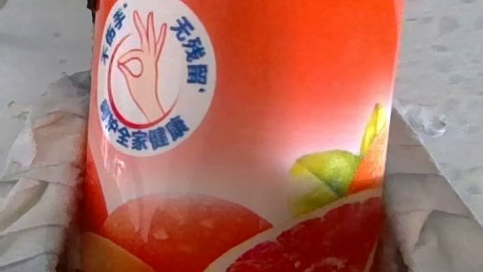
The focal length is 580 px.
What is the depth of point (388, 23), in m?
0.096
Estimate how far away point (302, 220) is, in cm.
9.1
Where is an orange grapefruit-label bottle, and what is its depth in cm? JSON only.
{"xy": [250, 11], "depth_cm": 8.7}
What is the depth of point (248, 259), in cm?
9.0
